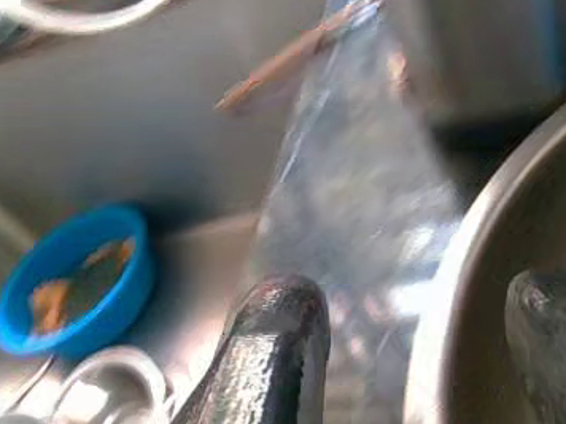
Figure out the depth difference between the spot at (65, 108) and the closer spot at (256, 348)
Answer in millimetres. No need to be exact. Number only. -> 506
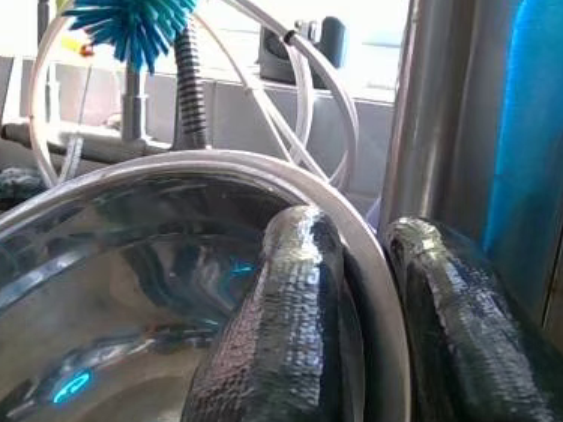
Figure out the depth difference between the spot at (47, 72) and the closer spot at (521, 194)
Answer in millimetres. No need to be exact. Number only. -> 380
